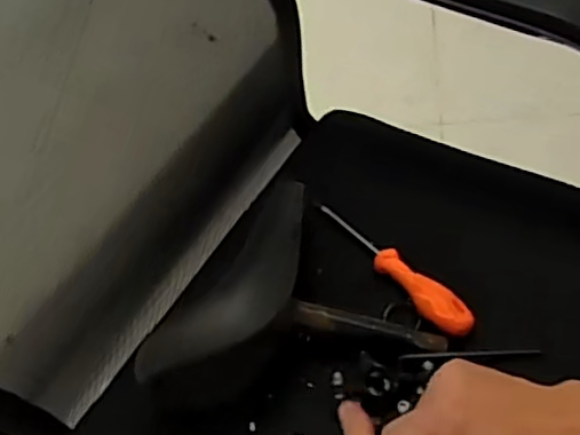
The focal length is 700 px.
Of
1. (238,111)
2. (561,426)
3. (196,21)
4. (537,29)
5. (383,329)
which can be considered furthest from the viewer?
(238,111)

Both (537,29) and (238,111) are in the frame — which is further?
(238,111)

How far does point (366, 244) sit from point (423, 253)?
54 millimetres

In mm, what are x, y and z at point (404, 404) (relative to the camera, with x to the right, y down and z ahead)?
(90, 147, 552)

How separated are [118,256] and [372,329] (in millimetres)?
242

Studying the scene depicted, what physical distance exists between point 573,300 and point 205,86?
404 millimetres

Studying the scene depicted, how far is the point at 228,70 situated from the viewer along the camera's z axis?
0.699 metres

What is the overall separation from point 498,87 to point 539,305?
706 millimetres

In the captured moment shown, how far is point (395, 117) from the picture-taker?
1301 millimetres

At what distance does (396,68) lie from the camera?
1227mm

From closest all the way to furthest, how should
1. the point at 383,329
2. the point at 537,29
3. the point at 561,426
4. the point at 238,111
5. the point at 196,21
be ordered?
1. the point at 561,426
2. the point at 537,29
3. the point at 383,329
4. the point at 196,21
5. the point at 238,111

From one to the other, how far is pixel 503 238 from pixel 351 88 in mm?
673

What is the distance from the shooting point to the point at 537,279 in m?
0.626

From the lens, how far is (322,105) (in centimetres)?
128.8

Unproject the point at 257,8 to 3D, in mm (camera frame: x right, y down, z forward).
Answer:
(-30, -195, 656)

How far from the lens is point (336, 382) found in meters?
0.584

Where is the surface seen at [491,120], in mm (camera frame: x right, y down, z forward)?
(375, -180, 1287)

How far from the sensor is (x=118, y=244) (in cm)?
63.7

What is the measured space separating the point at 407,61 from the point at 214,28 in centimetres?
62.2

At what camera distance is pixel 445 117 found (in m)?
1.295

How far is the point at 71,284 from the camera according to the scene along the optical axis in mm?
608

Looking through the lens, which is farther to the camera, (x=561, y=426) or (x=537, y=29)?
(x=537, y=29)

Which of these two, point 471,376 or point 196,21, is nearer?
point 471,376
